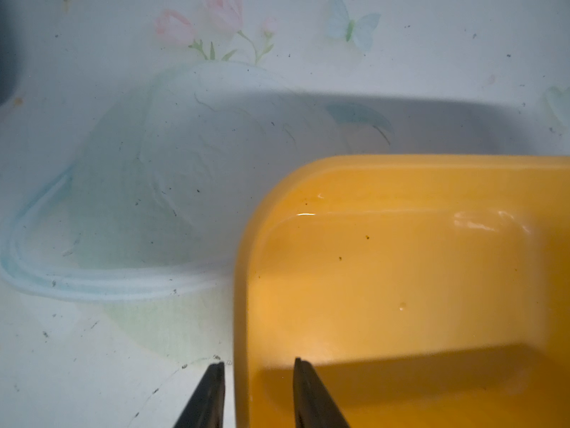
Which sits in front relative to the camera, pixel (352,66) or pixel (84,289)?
pixel (84,289)
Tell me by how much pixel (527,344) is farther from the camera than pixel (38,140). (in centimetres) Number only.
6.4
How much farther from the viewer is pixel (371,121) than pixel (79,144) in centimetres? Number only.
5.2
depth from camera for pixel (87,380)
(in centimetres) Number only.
13.0
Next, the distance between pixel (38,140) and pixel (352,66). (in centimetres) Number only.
21.8
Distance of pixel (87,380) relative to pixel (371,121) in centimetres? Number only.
25.3
